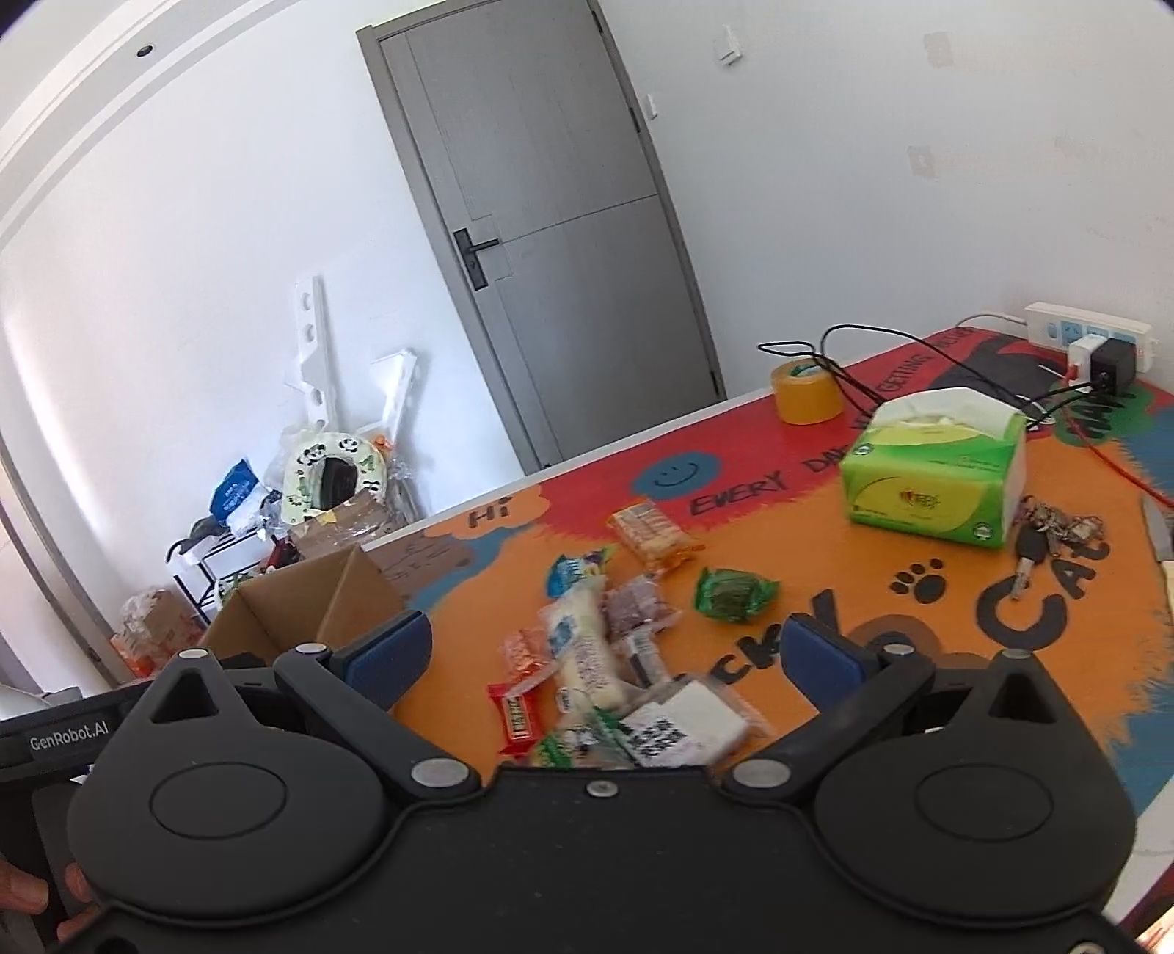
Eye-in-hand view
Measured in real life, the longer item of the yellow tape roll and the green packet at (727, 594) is the yellow tape roll.
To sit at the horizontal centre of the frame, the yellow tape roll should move left.
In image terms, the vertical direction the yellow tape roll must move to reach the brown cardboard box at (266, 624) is down.
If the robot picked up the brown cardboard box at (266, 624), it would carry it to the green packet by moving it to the right in the frame.
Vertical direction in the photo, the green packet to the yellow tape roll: up.
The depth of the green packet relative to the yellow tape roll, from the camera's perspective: closer.
